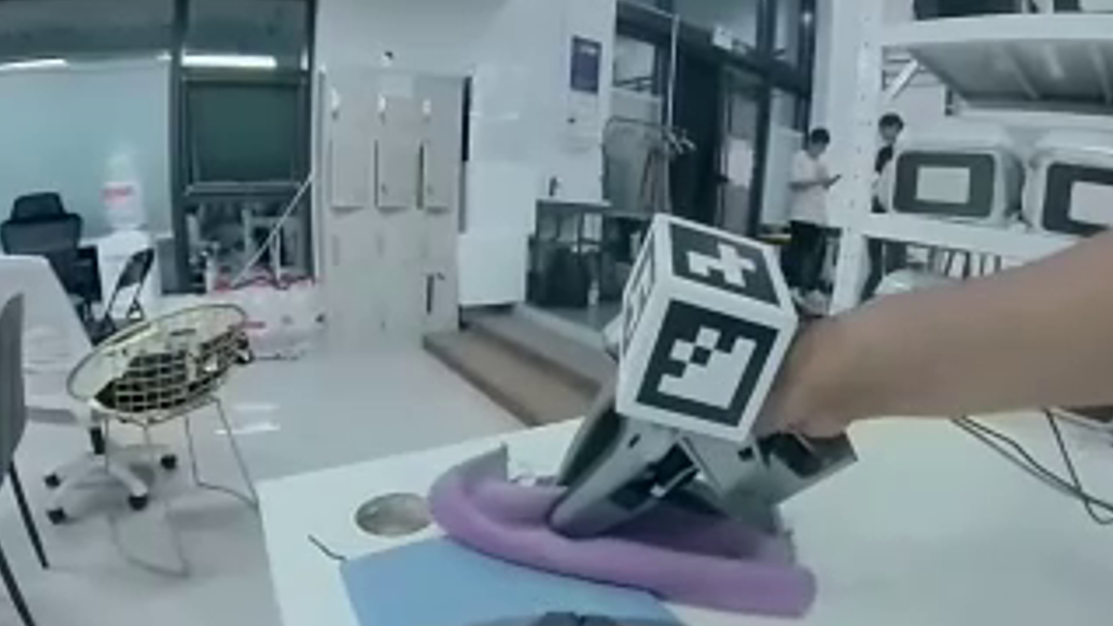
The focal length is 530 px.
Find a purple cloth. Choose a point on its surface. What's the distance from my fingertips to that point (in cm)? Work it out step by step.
Where the fingertips would meet: at (611, 612), depth ≈ 11.0 cm
Purple cloth: at (701, 561), depth ≈ 30.3 cm
Forward = object depth - fingertip depth = 30.3 - 11.0 = 19.3 cm
Right of the fingertips ≈ 6.8 cm
Down from the fingertips ≈ 6.2 cm
Total distance = √(forward² + right² + down²) = √(19.3² + 6.8² + 6.2²) = 21.4 cm
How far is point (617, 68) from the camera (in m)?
4.68
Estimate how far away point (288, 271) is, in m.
3.49
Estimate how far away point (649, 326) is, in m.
0.22
